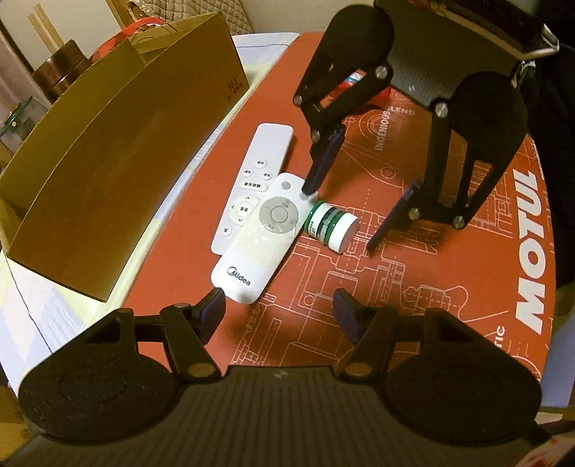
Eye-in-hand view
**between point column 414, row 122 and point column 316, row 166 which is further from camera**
I'd go with point column 414, row 122.

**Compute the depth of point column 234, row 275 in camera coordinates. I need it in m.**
Point column 234, row 275 sits about 0.200 metres away.

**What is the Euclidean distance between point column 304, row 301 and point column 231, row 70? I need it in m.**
Estimated: 0.289 metres.

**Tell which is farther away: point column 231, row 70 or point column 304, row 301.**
Point column 231, row 70 is further.

